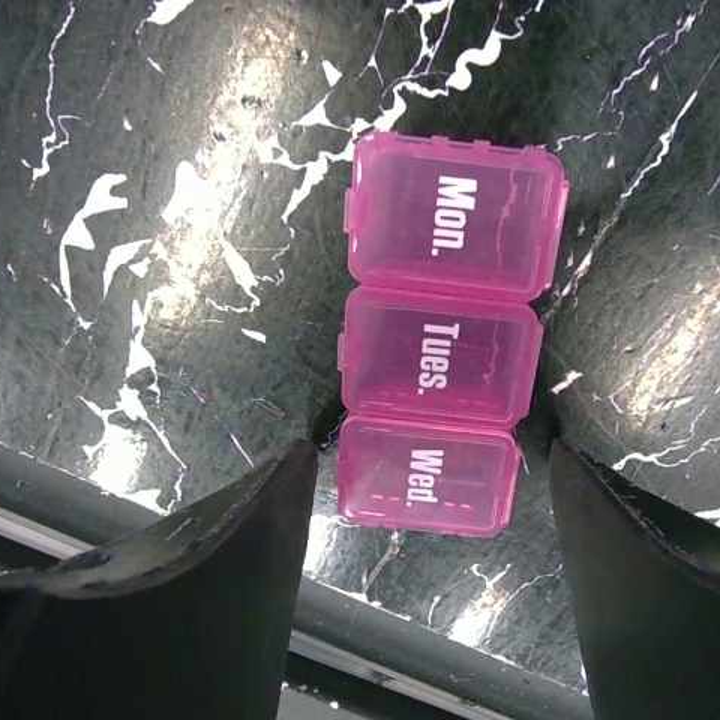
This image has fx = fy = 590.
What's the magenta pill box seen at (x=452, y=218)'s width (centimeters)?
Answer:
2.7 centimeters.
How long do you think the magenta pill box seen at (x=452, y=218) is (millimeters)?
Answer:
40 millimeters.
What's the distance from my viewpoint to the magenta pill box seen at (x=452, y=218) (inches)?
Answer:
4.2 inches.
